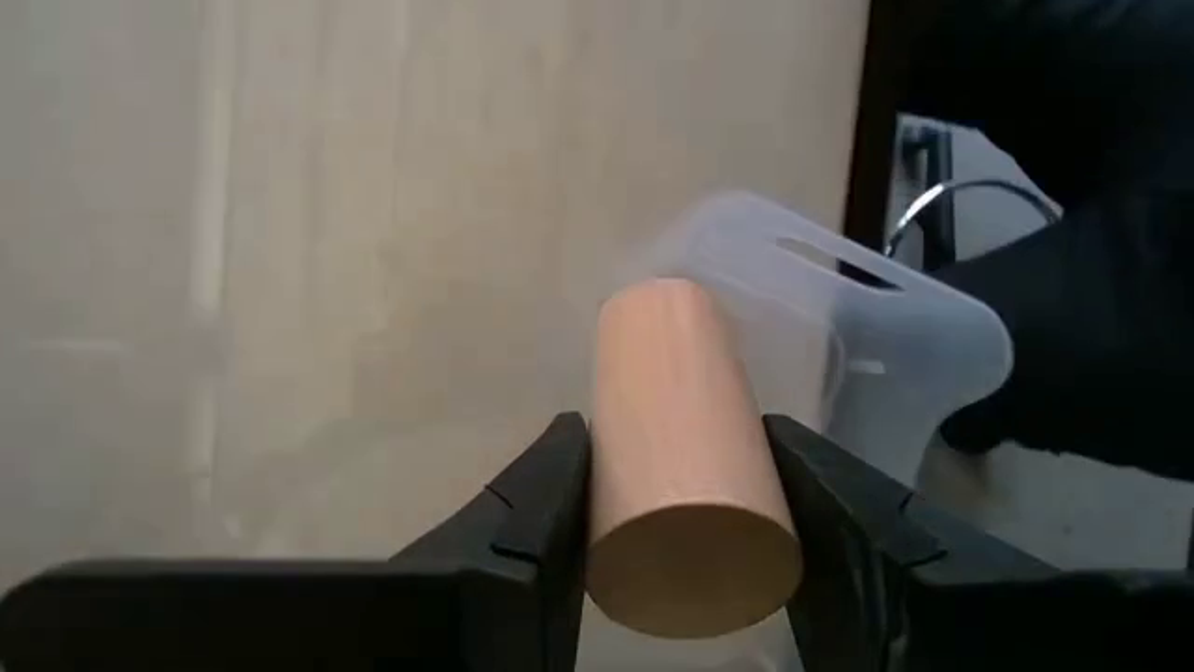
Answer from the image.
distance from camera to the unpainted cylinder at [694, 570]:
0.08m
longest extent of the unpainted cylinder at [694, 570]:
0.06m
